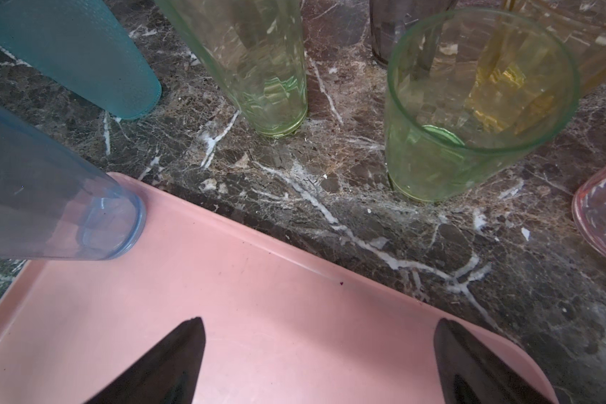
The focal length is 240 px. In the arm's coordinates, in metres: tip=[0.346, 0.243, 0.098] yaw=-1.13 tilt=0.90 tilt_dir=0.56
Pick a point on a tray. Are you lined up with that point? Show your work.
Tray: pixel (316, 335)
Spot straight below the gripper: (332, 323)
Offset right in the image ≈ -0.011 m
Offset up in the image ≈ -0.007 m
Image right, in the arm's axes = (cos(yaw), sin(yaw)) = (cos(-1.13), sin(-1.13)) = (0.427, -0.904)
Image up, in the arm's axes = (-sin(yaw), cos(yaw)) = (0.904, 0.427)
Move = offset right × image right + offset up × image up = -0.011 × (0.427, -0.904) + (-0.007) × (0.904, 0.427) = (-0.011, 0.007) m
Goal = tip + move = (0.346, 0.243) + (-0.011, 0.007) = (0.335, 0.250) m
Length of the move = √((-0.011)² + 0.007²) = 0.013 m
Lined up (within 0.02 m)? 0.013 < 0.02, so yes
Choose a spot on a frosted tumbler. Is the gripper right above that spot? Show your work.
Frosted tumbler: pixel (43, 13)
Spot straight below the gripper: (332, 323)
Offset right in the image ≈ -0.182 m
Offset up in the image ≈ 0.182 m
Image right, in the arm's axes = (cos(yaw), sin(yaw)) = (cos(-1.13), sin(-1.13)) = (0.427, -0.904)
Image up, in the arm's axes = (-sin(yaw), cos(yaw)) = (0.904, 0.427)
Move = offset right × image right + offset up × image up = -0.182 × (0.427, -0.904) + 0.182 × (0.904, 0.427) = (0.087, 0.242) m
Goal = tip + move = (0.346, 0.243) + (0.087, 0.242) = (0.433, 0.485) m
Length of the move = √(0.087² + 0.242²) = 0.257 m
Lined up (within 0.02 m)? 0.257 ≥ 0.02, so no
